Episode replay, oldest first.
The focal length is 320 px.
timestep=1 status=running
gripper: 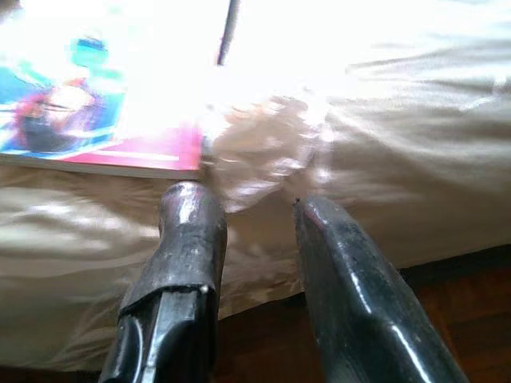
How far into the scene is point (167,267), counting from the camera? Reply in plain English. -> The camera sees point (167,267) at a depth of 2.4 in.
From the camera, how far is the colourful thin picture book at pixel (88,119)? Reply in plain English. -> The camera is separated from the colourful thin picture book at pixel (88,119) by 7.6 in.
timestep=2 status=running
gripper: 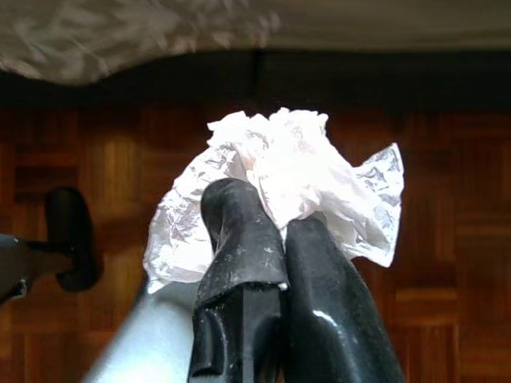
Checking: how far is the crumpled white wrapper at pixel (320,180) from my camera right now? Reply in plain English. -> The crumpled white wrapper at pixel (320,180) is at a depth of 3.6 in.
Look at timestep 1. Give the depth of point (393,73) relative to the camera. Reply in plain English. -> Looking through the camera, point (393,73) is about 8.5 in away.
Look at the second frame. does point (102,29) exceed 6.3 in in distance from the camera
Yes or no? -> yes
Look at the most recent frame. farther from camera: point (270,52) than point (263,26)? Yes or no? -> yes
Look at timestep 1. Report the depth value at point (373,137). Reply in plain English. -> The estimated depth of point (373,137) from the camera is 8.1 in.
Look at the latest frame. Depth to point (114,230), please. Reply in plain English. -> Relative to the camera, point (114,230) sits at a depth of 26.1 in.
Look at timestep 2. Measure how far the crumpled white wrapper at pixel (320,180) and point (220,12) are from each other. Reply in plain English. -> distance from the crumpled white wrapper at pixel (320,180) to point (220,12) is roughly 13.1 in
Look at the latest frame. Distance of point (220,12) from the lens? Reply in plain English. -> By my estimate, point (220,12) is 14.0 in from the camera.
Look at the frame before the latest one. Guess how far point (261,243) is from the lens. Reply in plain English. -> The distance from the camera to point (261,243) comes out to 8.5 in.
